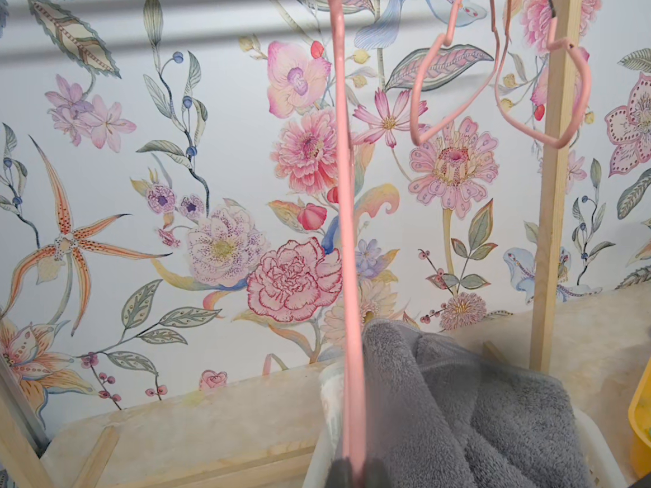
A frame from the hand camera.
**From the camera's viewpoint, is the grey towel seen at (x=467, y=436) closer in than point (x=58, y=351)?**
Yep.

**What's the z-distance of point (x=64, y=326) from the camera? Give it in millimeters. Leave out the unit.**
580

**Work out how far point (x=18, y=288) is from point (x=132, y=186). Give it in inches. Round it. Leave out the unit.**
8

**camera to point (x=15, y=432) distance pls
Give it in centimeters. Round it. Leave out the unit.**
41

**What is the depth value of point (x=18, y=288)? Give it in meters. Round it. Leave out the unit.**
0.56

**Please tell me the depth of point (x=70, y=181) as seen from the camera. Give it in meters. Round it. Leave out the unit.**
0.53

